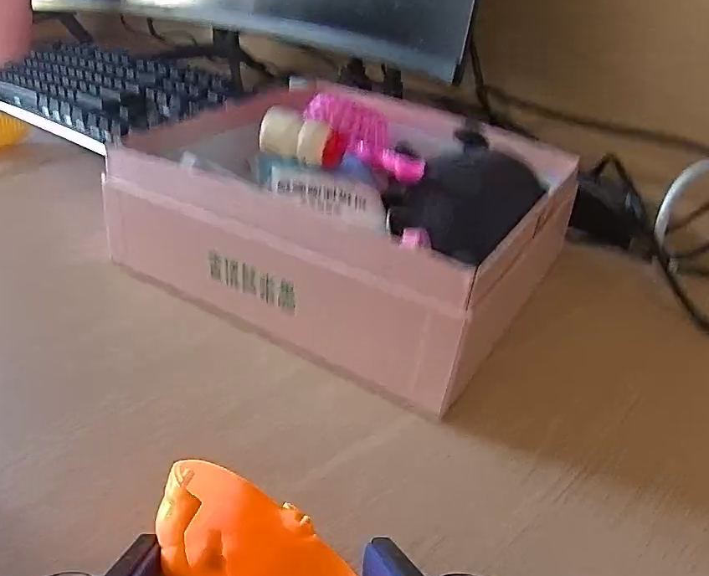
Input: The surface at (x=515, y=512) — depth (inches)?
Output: around 8.5 inches
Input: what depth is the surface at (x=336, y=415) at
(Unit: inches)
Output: around 9.7 inches
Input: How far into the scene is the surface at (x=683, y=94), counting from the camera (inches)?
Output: around 16.0 inches
